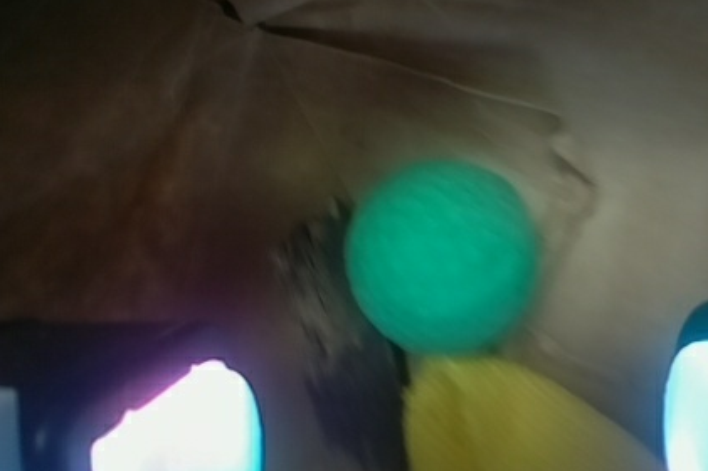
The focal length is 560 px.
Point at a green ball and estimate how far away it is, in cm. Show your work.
Position in the image: (441, 246)
Endpoints: (347, 257), (538, 257)
Apparent size = 538 - 347 = 191 px
Real size ~ 3.8 cm
Depth = focal length * real size / apparent size = 560 * 3.8 / 191 = 11.1 cm
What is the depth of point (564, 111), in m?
0.135
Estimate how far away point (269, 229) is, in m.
0.146
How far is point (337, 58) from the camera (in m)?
0.147
